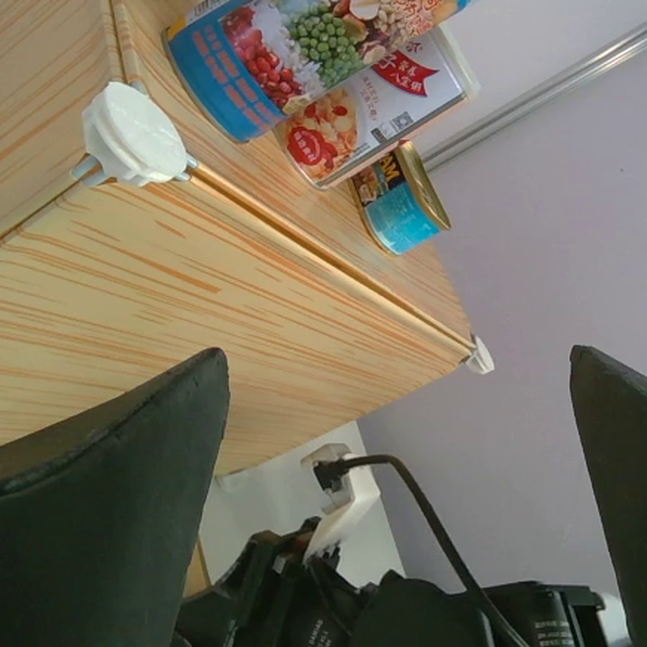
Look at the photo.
Question: Suppose a cable pulls the tall can at <258, 52> and the blue can at <403, 211> toward the lens at the same speed. Does the tall can at <258, 52> arrive first? Format: JSON
Answer: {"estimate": "yes"}

Question: Would it be a mistake to say the blue can at <403, 211> is farther from the camera than the tall can at <258, 52>? Format: JSON
Answer: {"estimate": "no"}

Question: Suppose the blue can at <403, 211> is moved to where the tall can at <258, 52> now sits. Which way does it go in the image, left or right? Format: JSON
Answer: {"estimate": "left"}

Question: Does nudging the blue can at <403, 211> toward the right edge of the picture mean closing in on the tall can at <258, 52> sideways? Format: JSON
Answer: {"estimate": "no"}

